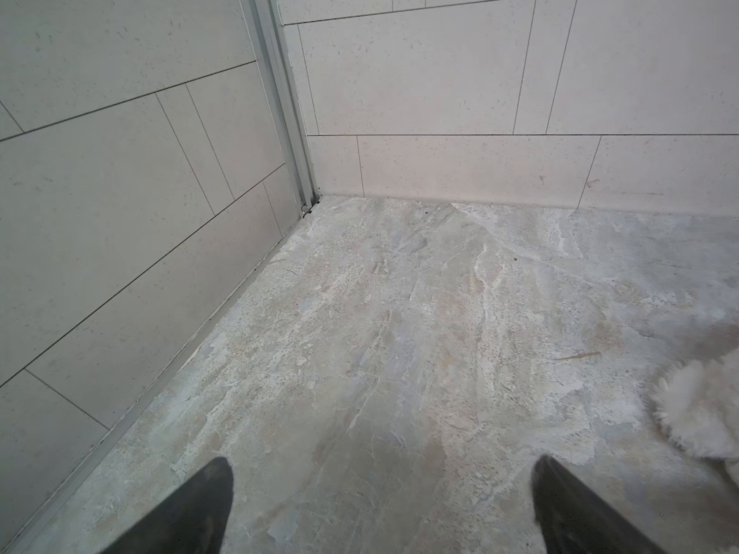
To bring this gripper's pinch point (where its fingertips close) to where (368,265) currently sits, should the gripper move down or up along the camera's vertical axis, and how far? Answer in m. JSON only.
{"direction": "up", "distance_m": 0.066}

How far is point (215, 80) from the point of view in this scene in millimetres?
364

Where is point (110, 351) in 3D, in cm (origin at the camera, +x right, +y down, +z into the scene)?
(-23.4, 6.3, 28.7)

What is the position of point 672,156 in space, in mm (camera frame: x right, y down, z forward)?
(346, -128, 347)

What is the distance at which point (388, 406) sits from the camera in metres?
0.221

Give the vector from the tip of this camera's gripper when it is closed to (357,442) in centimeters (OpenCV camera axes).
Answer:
(-1.1, 4.9, 11.4)

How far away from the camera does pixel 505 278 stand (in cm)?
30.4

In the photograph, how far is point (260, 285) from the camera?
34.4 cm

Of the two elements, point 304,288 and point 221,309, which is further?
point 221,309

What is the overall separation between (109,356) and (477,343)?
32.8cm

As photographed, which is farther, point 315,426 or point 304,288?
point 304,288

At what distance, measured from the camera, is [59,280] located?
0.253 m

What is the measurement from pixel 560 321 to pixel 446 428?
0.450 ft

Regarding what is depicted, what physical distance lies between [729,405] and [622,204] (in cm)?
29.5

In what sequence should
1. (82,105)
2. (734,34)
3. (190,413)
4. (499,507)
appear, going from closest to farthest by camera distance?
(499,507) → (190,413) → (82,105) → (734,34)

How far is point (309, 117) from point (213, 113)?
0.459 feet

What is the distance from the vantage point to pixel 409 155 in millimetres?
447

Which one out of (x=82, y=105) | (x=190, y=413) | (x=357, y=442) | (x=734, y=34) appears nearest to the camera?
(x=357, y=442)

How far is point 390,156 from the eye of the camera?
45.7 cm

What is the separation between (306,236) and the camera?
406 mm

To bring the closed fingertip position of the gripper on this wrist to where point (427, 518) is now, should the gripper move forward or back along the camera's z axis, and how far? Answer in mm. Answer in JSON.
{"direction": "forward", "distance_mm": 77}

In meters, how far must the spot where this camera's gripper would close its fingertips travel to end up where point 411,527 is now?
0.108

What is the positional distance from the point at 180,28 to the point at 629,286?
48.8 cm

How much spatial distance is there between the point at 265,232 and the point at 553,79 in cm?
40.1

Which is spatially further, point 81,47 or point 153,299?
point 153,299

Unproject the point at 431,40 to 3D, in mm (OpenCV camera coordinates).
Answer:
(72, -251, 366)

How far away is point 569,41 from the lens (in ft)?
1.071
